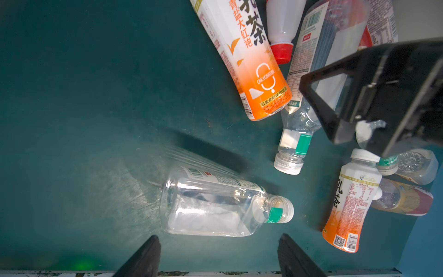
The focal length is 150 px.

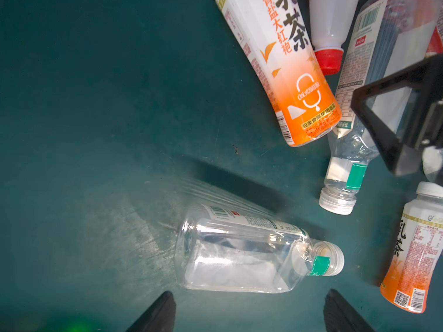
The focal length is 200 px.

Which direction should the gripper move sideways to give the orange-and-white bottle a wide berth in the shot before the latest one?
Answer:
left
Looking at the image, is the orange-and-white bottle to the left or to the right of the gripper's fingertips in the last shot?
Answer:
right
